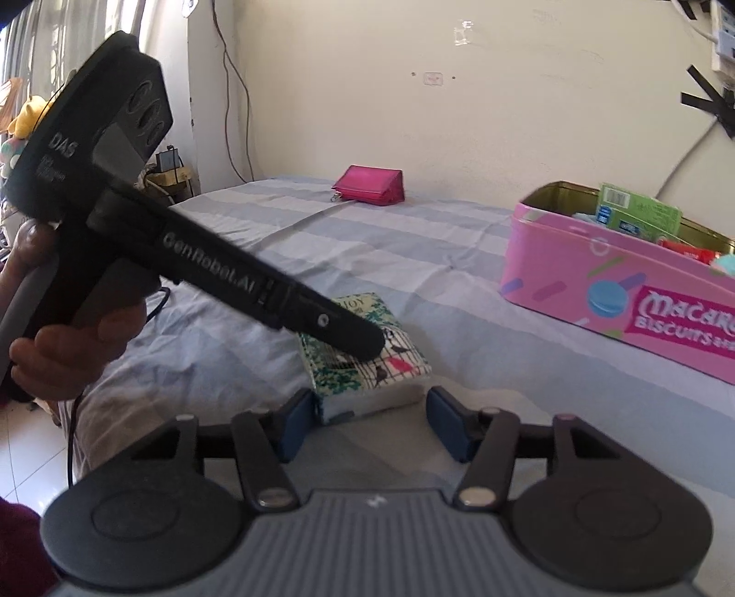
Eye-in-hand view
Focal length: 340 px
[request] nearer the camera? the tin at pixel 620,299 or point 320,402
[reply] Point 320,402.
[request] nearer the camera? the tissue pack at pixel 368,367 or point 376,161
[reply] The tissue pack at pixel 368,367.
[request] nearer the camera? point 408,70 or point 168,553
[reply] Point 168,553.
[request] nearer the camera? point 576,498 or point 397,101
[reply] Point 576,498.
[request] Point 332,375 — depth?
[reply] 5 inches.
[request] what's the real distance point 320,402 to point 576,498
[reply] 4 inches.
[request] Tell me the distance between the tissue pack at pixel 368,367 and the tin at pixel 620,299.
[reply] 6 inches.
